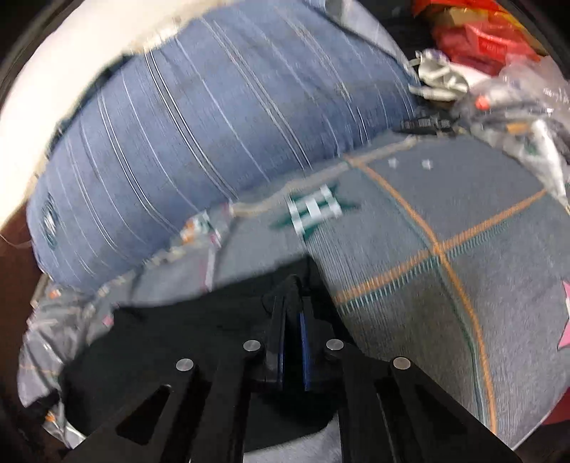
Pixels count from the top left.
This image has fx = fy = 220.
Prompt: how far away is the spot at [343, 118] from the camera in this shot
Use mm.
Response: It's about 360 mm away.

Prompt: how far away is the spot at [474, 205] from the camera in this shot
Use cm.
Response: Somewhere near 16.2 cm.

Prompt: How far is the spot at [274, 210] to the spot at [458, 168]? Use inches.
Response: approx 10.1 in

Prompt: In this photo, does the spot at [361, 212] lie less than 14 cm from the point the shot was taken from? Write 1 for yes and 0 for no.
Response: 0

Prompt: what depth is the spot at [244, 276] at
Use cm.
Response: Maybe 23.0 cm.

